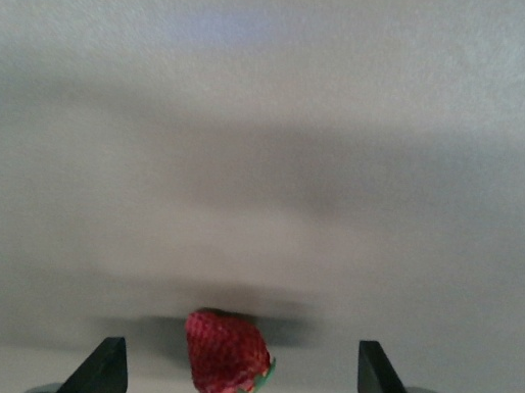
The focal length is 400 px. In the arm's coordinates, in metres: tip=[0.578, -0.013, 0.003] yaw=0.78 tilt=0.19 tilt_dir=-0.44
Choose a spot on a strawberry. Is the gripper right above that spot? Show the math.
Strawberry: pixel (232, 365)
Spot straight below the gripper: (246, 348)
Gap right in the picture ≈ -0.005 m
Gap up in the picture ≈ 0.005 m, after correcting for the viewing angle (in raw pixels, the point is below the landing spot)
Picture right, in the arm's axes = (cos(yaw), sin(yaw)) = (cos(0.78), sin(0.78)) = (0.711, 0.703)
Picture up, in the arm's axes = (-sin(yaw), cos(yaw)) = (-0.703, 0.711)
Move = gap right × picture right + gap up × picture up = -0.005 × (0.711, 0.703) + 0.005 × (-0.703, 0.711) = (-0.007, 0.000) m
New position = tip + move = (0.578, -0.013) + (-0.007, 0.000) = (0.571, -0.013) m
Distance to move = √((-0.007)² + 0.000²) = 0.007 m
Lined up (within 0.02 m)? 0.007 < 0.02, so yes
